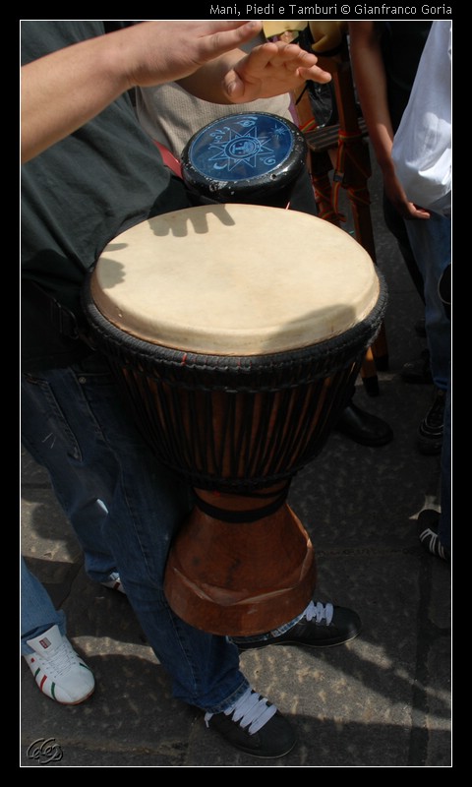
Of the standing person near (56,355) and the white sneaker near (59,668), which has the smaller depth?
1. the standing person
2. the white sneaker

1

Give the depth of the black sneaker near (314,629) relative to the camera.
1. 1.1m
2. 2.2m
3. 4.5m

2

If I'm looking through this camera, how far away is the point at (346,563)?
1. 2.4m
2. 1.1m

1

Checking: how far is the point at (147,202) from my camera right now?
1. 3.7m
2. 2.0m

2

the depth at the point at (442,645)?
1. 2.2m
2. 4.8m
3. 1.0m

1

